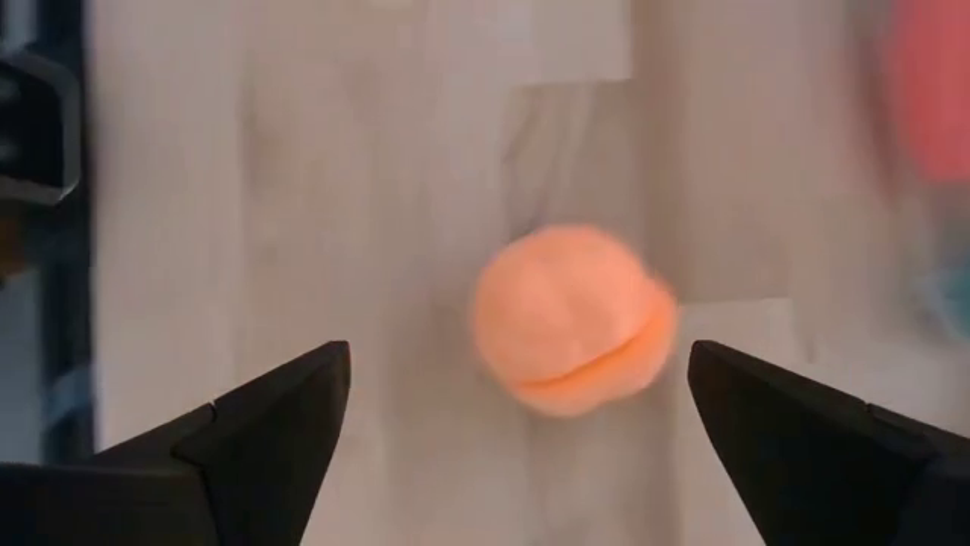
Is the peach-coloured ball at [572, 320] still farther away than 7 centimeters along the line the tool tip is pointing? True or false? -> false
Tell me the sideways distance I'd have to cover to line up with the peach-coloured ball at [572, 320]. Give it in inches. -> 0.6 inches right
